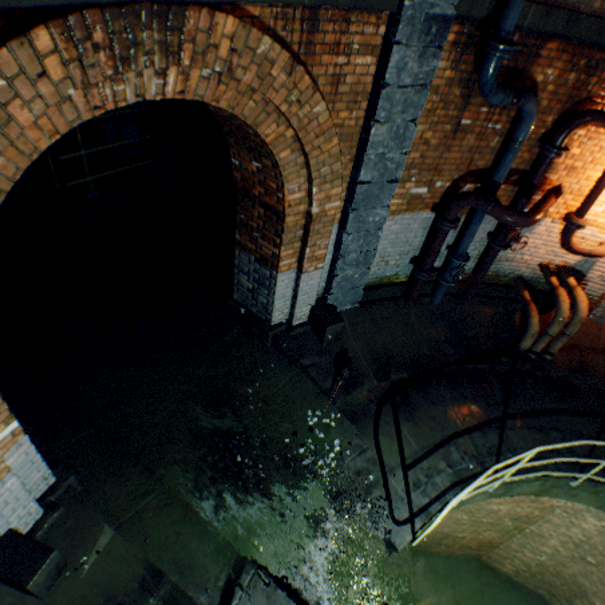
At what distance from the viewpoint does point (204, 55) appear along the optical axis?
3.28m

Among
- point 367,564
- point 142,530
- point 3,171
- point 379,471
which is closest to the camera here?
point 3,171

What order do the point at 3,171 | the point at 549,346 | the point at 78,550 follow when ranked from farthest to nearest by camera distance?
1. the point at 549,346
2. the point at 78,550
3. the point at 3,171

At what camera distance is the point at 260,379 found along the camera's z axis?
660 centimetres

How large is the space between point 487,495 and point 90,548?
17.0 feet

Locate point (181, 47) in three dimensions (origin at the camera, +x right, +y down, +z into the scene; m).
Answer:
(-0.81, -1.77, 3.13)

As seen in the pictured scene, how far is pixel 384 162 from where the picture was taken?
518 cm

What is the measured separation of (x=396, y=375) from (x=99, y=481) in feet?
14.0

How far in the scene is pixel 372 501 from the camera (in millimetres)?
5493

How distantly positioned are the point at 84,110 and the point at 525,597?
12.7 meters

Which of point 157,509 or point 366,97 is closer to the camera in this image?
point 366,97

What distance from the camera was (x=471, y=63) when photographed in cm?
485

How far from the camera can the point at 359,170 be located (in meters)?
5.15

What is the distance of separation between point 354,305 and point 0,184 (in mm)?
5133

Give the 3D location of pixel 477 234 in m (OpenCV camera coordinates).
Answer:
(2.99, -1.14, 6.96)

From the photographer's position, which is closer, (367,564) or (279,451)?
(279,451)

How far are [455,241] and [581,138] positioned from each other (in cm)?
230

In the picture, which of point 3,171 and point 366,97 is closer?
point 3,171

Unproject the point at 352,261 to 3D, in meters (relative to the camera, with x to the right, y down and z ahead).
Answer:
(0.79, -0.60, 6.29)

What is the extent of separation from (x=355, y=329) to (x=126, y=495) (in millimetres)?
3902

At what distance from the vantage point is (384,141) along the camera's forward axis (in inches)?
195

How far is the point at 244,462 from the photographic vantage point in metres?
5.82

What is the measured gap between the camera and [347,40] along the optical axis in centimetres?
411
